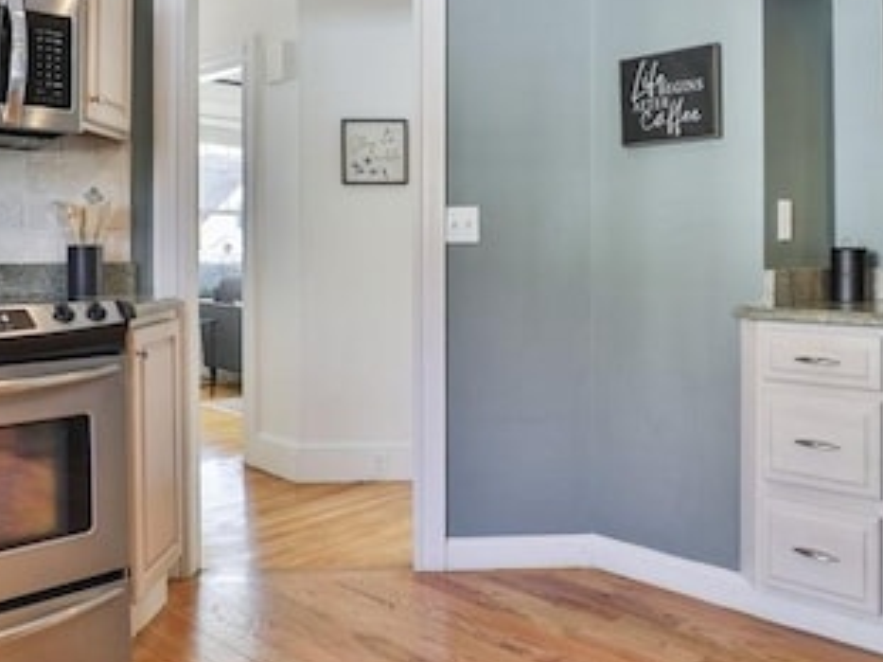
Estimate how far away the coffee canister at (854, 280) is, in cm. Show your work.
Edges: (851, 245), (851, 308)
True span ≈ 19.1 cm
Apparent span = 308 - 245 = 63 px
Focal length ≈ 920 px
Depth = focal length · true span / apparent span = 920 · 19.1 / 63 = 278.9 cm
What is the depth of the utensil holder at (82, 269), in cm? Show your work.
Edges: (84, 243), (84, 300)
True span ≈ 16.4 cm
Apparent span = 300 - 243 = 57 px
Depth = focal length · true span / apparent span = 920 · 16.4 / 57 = 264.7 cm
